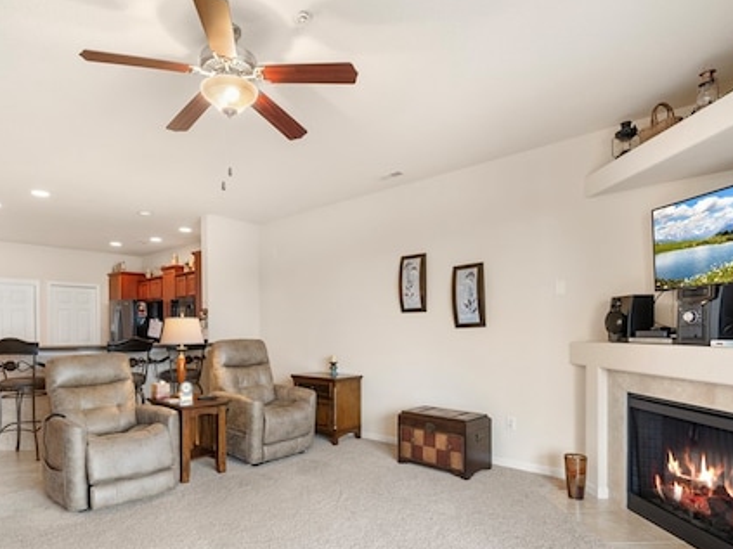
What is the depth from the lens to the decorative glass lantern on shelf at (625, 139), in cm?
306.8
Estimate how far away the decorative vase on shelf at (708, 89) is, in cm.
248.6
